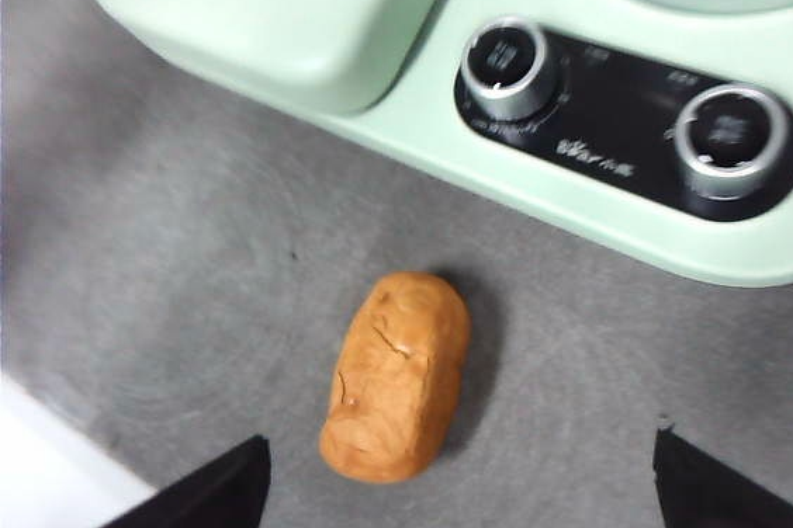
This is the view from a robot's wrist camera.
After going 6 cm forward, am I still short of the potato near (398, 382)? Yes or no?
Yes.

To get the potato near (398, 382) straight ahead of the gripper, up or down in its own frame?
down

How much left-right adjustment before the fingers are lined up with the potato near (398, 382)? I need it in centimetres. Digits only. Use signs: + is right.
-2.6

